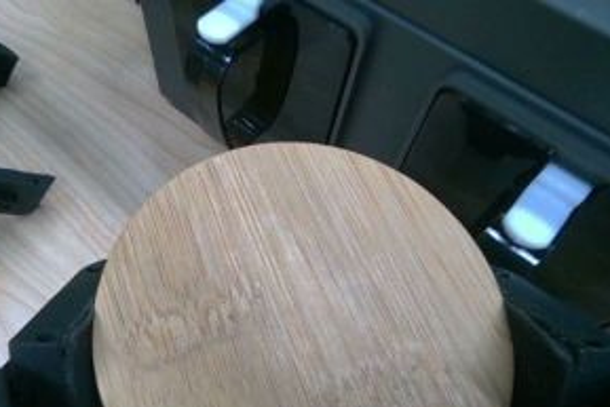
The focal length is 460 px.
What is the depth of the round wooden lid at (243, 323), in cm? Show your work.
True size ≈ 6.6 cm
Edge pixels: (96, 323), (505, 323)
Size in the image = 505 − 96 = 409 px
Depth = focal length × true size / size in the image = 460 × 6.6 / 409 = 7.4 cm
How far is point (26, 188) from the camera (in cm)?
23.2
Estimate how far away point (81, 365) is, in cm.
7.0
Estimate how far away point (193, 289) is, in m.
0.074
